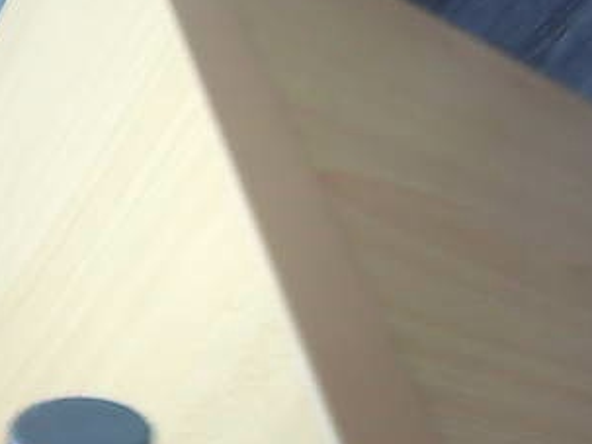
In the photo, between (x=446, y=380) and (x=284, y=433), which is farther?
(x=446, y=380)

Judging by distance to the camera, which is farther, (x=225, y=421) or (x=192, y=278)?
(x=192, y=278)

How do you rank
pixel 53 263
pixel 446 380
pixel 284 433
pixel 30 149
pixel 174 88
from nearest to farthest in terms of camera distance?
pixel 284 433, pixel 446 380, pixel 174 88, pixel 53 263, pixel 30 149

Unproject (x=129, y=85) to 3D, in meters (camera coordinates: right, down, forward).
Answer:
(-0.058, -0.048, 0.310)

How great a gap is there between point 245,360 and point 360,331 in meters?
0.03

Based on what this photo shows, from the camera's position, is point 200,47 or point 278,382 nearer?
point 278,382

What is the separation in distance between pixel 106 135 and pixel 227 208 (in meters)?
0.09

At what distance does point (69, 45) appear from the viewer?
36.5cm

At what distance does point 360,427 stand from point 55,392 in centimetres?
14.1

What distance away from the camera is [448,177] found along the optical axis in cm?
34.0

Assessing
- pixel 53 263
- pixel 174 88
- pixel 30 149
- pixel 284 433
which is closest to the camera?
pixel 284 433

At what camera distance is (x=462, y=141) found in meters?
0.38

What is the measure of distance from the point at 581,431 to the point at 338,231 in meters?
0.09

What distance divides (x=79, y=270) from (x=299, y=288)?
11.5cm

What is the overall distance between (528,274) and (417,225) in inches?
2.06

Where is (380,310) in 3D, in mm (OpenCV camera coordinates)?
(22, 23, 234)

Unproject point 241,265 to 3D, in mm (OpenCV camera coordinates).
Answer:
(-14, 11, 228)

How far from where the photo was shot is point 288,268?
8.73 inches

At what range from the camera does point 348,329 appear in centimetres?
21.8

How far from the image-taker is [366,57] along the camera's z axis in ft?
1.27

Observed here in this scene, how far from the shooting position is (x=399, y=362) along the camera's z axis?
0.726ft

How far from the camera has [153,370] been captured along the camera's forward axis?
25.0 centimetres

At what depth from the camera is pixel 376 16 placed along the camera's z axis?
0.45 metres
